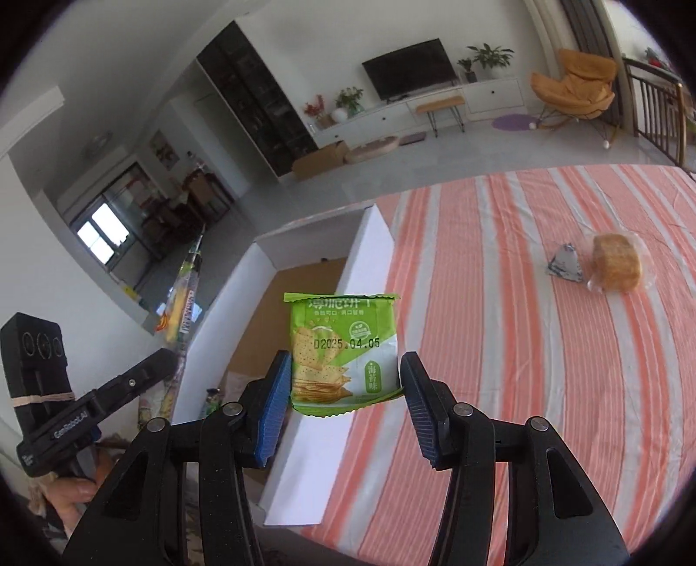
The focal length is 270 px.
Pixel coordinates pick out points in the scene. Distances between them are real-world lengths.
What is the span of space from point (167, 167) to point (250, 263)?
15.938 ft

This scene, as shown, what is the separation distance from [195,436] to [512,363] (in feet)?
1.032

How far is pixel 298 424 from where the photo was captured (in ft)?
0.752

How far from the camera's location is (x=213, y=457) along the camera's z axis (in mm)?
58

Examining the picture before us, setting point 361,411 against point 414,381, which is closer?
point 414,381

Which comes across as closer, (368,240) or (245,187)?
(368,240)

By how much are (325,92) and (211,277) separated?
7.784 ft

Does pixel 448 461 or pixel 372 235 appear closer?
pixel 448 461

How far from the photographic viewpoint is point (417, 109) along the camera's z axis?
6.824 ft

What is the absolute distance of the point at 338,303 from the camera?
5.03 inches

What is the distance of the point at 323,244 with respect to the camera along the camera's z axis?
0.533 meters

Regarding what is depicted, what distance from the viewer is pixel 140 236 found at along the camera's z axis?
12.707 feet

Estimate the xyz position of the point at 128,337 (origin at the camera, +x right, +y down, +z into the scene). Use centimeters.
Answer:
(-154.5, 36.0, 143.8)

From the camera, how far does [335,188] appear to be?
232.7 cm

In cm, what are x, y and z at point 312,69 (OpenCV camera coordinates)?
(-35.7, -241.6, 224.6)

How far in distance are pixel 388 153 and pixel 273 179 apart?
202.4 centimetres

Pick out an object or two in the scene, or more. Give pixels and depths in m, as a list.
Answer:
- triangular pack [564,262]: 0.287 m
- green cracker pack [343,348]: 0.119 m
- table [522,369]: 0.249 m

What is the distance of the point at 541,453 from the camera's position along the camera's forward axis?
0.169ft
